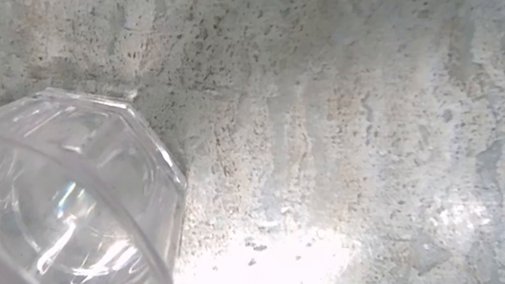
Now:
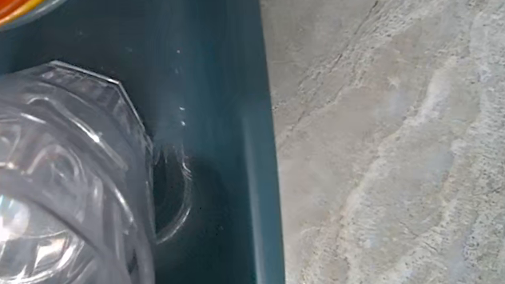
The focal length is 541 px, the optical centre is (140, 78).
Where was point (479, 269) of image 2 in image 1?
out of view
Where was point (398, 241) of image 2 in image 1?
out of view
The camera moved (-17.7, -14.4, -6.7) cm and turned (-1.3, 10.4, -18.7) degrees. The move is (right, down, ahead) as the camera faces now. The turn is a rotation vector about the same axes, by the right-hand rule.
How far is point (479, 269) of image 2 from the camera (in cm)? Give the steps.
Same point in image 1: out of view, so can't triangulate
Depth by eye ≈ 20.5 cm
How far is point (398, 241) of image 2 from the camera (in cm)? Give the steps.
Same point in image 1: out of view, so can't triangulate
Depth by eye ≈ 20.7 cm
